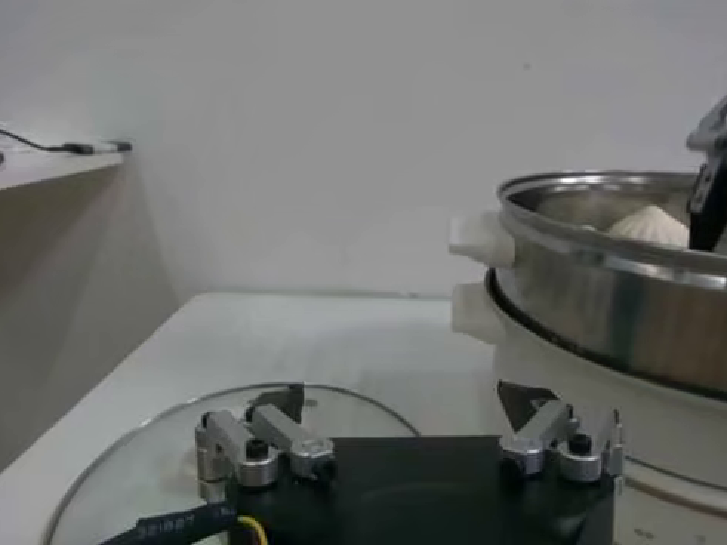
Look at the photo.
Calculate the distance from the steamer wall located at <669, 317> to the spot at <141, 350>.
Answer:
546 mm
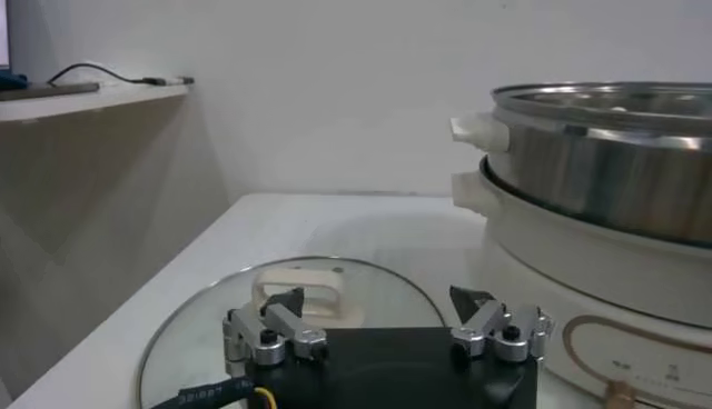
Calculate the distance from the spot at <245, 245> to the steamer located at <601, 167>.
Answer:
447 mm
